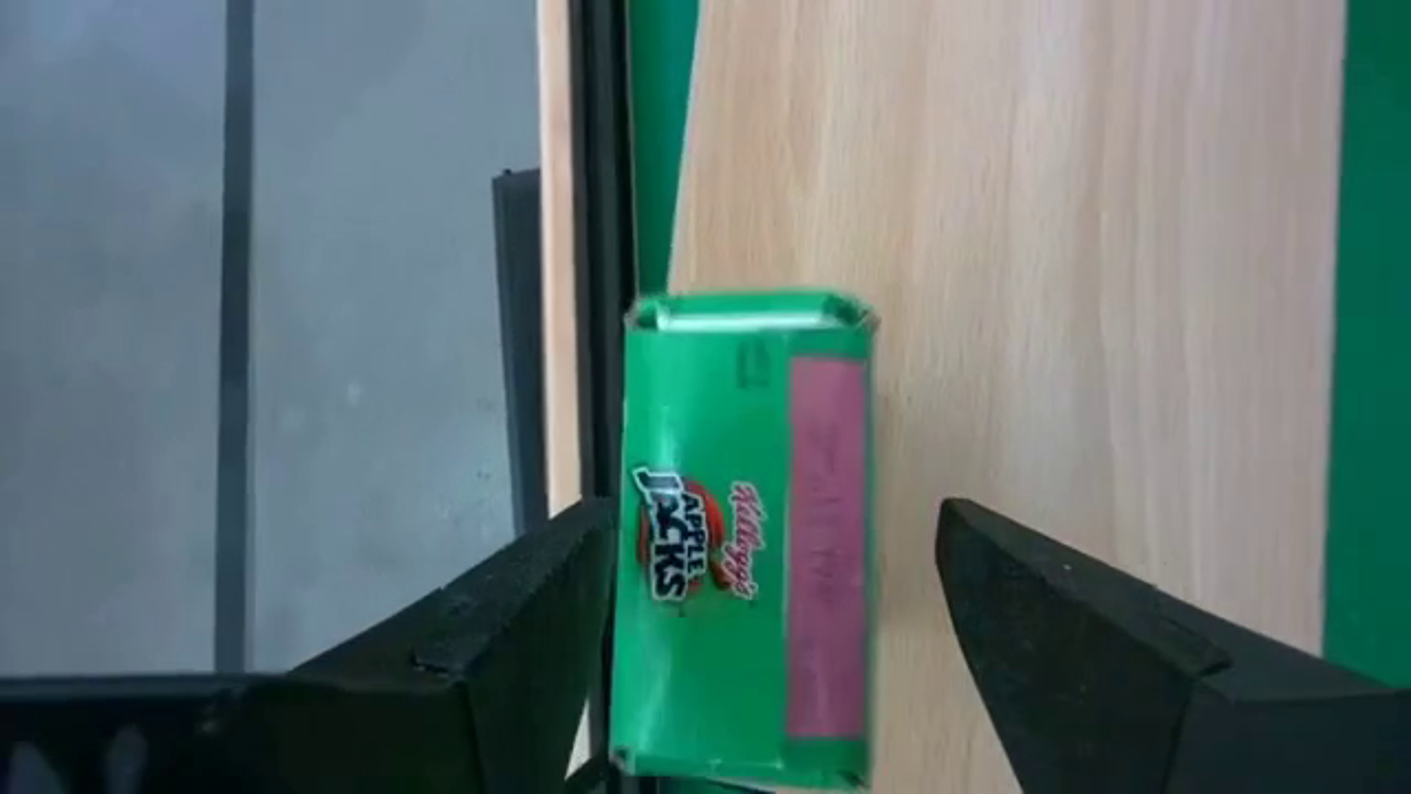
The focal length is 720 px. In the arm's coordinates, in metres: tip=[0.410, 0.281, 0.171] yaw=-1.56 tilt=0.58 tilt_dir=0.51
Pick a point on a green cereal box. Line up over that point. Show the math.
Green cereal box: at (746, 541)
Going straight down, the gripper lands at: (777, 528)
Gap right in the picture ~ -0.004 m
Gap up in the picture ~ -0.002 m
Picture right, in the arm's axes = (cos(yaw), sin(yaw)) = (cos(-1.56), sin(-1.56)) = (0.011, -1.000)
Picture up, in the arm's axes = (-sin(yaw), cos(yaw)) = (1.000, 0.011)
Move = gap right * picture right + gap up * picture up = -0.004 * (0.011, -1.000) + (-0.002) * (1.000, 0.011) = (-0.002, 0.004) m
Target = tip + move = (0.410, 0.281) + (-0.002, 0.004) = (0.408, 0.285) m
Distance to move = sqrt((-0.002)**2 + 0.004**2) = 0.004 m
Lined up already (within 0.02 m)? 0.004 < 0.02, so yes
